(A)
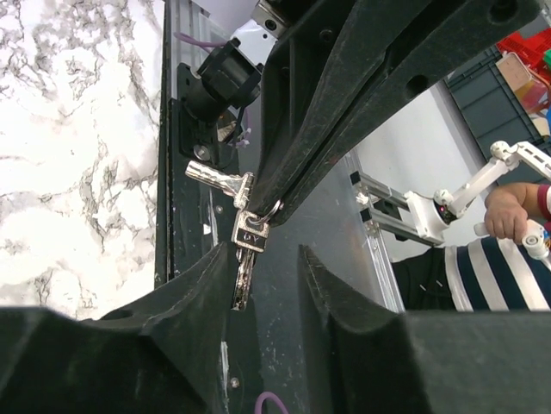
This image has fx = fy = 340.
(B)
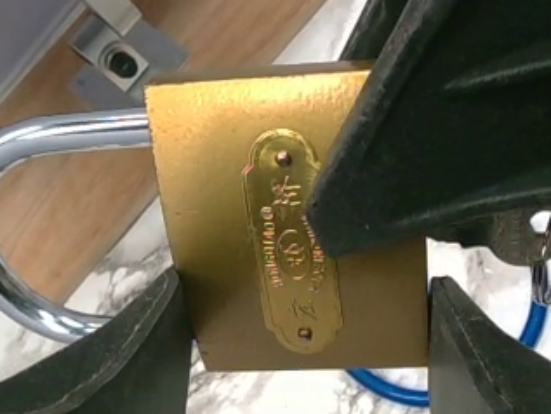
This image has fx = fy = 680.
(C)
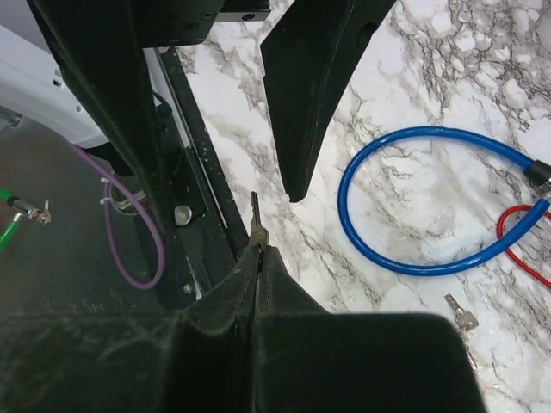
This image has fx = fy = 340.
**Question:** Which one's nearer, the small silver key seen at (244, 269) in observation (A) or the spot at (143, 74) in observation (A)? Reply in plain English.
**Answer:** It's the small silver key seen at (244, 269) in observation (A).

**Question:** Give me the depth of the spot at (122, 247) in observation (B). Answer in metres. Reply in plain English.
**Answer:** About 0.631 m.

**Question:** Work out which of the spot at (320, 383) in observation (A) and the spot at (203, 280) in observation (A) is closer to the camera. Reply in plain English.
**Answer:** the spot at (320, 383) in observation (A)

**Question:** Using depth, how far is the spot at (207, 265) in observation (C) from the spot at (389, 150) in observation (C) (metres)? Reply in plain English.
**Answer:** I'd say 0.281 m.

